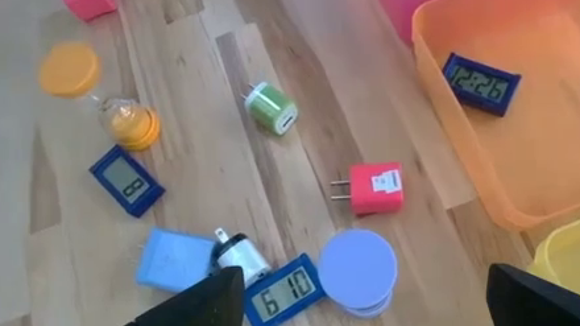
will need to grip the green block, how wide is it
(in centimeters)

4.3 cm

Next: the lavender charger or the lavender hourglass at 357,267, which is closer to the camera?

the lavender hourglass

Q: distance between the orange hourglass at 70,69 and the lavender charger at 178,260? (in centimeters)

16.0 cm

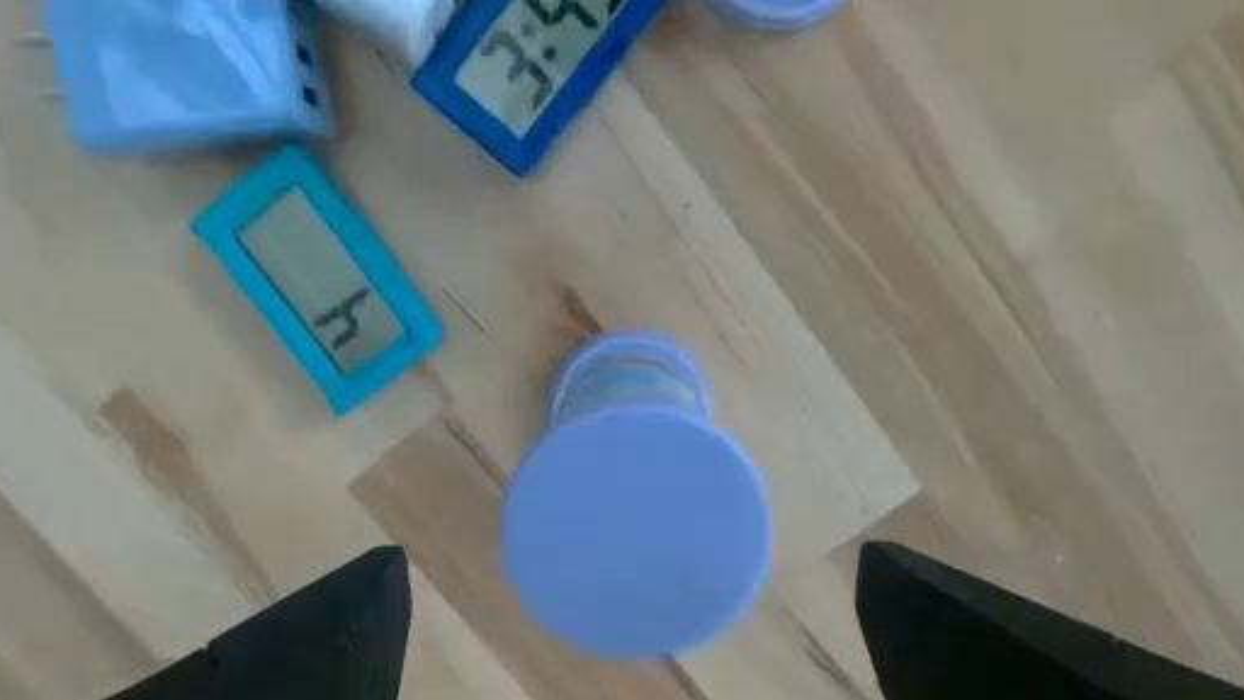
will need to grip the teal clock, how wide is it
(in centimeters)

3.8 cm

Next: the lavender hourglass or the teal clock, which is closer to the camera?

the lavender hourglass

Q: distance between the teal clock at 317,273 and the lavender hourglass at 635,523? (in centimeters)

12.5 cm

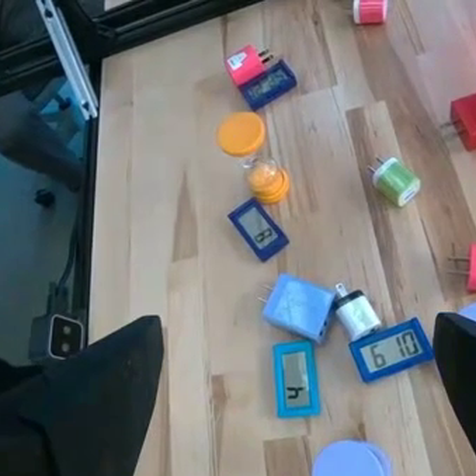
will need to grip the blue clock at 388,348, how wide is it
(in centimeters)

3.7 cm

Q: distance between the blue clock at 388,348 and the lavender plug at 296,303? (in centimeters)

8.6 cm

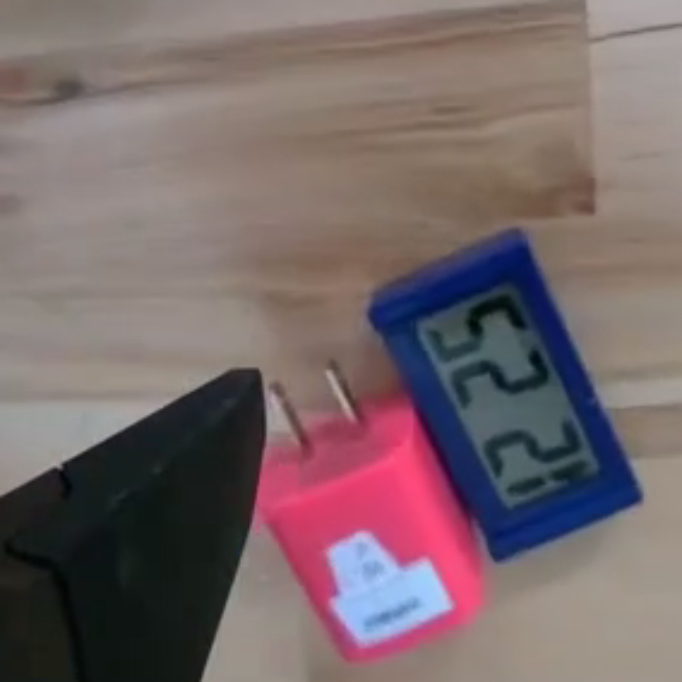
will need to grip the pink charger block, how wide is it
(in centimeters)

3.5 cm

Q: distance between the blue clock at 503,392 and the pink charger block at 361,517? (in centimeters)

3.9 cm

